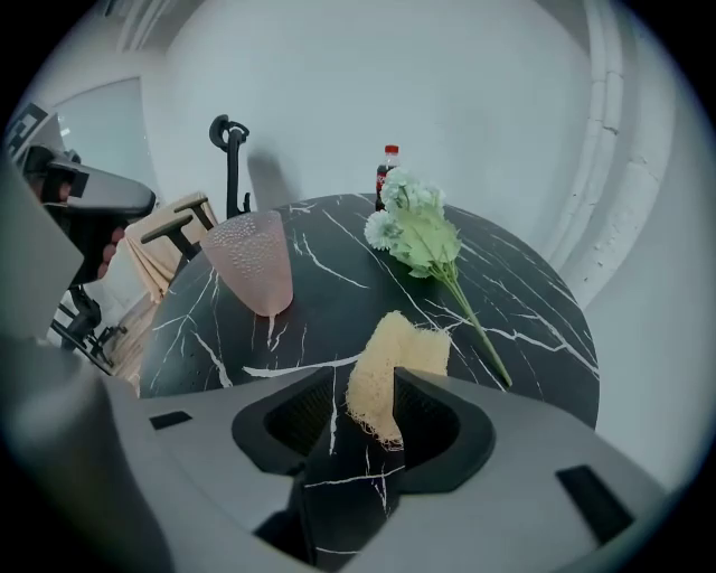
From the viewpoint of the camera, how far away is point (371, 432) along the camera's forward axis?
10.0 cm

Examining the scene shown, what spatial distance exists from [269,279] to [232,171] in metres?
0.755

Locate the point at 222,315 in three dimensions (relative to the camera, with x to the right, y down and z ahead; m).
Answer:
(-0.173, 0.036, 0.176)

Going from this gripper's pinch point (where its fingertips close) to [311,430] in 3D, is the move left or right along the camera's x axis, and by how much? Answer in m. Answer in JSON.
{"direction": "left", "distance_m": 0.021}

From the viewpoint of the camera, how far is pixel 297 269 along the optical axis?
0.241 meters

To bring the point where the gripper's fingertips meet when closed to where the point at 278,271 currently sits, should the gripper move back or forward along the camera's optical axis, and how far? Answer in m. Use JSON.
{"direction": "forward", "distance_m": 0.047}

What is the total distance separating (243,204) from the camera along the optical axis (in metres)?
0.795

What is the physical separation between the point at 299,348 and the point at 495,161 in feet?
2.818

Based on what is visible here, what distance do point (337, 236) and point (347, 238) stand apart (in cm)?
2.2

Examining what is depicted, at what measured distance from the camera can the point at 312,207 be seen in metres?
0.461

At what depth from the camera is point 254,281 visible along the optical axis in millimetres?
141

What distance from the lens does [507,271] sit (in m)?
0.239

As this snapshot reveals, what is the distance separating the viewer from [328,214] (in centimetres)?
41.2

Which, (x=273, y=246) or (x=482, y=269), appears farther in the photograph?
(x=482, y=269)

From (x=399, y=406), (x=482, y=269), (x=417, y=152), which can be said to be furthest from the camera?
(x=417, y=152)

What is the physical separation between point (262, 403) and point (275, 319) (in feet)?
0.427

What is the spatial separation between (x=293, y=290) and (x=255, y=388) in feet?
0.499

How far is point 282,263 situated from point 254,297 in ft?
0.146

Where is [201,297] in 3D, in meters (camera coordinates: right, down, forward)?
(-0.236, 0.017, 0.198)

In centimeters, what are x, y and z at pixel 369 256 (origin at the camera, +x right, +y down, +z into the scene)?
(1.6, -4.6, 26.3)

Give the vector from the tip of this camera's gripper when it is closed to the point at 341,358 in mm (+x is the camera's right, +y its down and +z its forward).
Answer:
(-9, 12, 38)

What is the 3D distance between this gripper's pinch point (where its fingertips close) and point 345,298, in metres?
0.100

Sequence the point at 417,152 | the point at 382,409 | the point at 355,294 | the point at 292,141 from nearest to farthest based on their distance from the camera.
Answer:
the point at 382,409, the point at 355,294, the point at 417,152, the point at 292,141

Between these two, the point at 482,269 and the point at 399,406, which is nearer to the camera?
the point at 399,406

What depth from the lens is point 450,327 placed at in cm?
16.6

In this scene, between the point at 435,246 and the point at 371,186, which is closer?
the point at 435,246

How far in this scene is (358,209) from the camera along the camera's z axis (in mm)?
433
